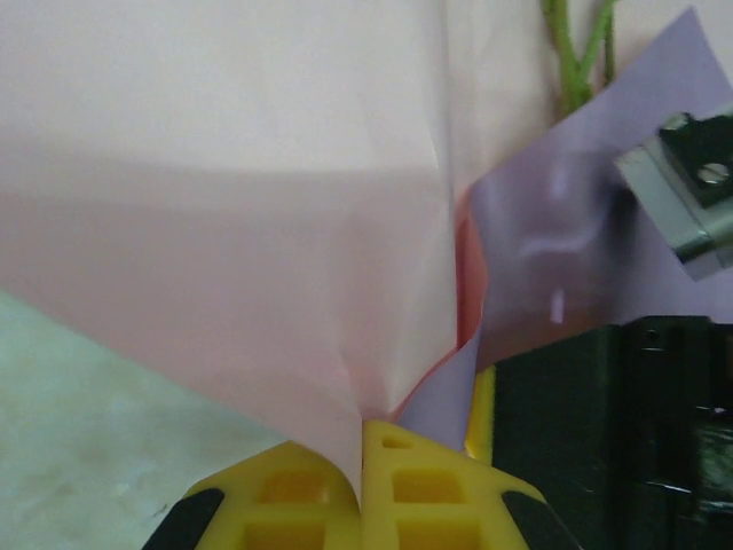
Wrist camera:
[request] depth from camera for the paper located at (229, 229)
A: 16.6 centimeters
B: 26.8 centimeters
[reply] A
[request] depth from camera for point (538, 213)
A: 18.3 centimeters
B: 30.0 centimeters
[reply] A
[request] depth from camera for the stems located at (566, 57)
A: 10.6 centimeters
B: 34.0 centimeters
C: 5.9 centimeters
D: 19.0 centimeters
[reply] D
